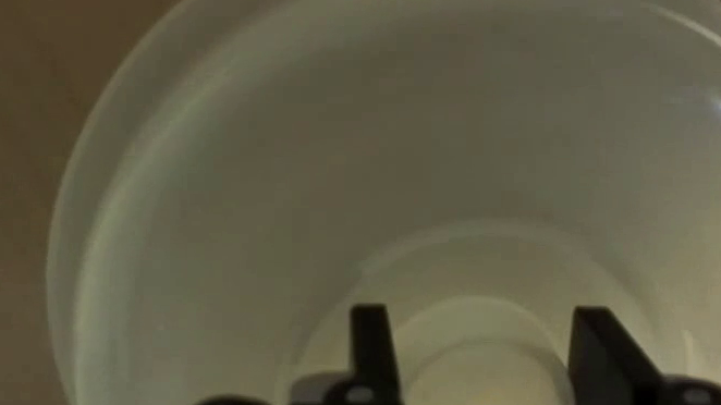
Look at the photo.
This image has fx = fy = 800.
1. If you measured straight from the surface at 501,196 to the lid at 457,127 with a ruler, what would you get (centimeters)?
~1.8cm
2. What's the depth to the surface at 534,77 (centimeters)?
~16.1cm
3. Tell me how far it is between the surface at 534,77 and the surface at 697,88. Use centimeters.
~3.3cm
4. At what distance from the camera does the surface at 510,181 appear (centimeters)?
~16.7cm
